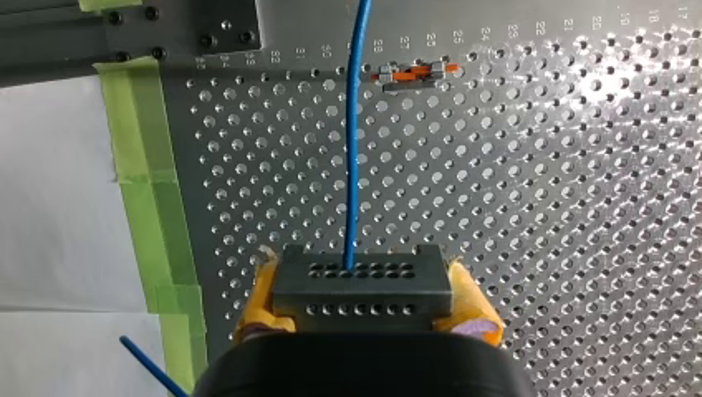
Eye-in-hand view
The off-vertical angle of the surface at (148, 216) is 90 degrees.
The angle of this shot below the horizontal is 77 degrees.
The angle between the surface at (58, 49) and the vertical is 86 degrees.
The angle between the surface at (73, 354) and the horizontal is 4 degrees.
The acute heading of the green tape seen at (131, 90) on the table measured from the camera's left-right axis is 84 degrees.
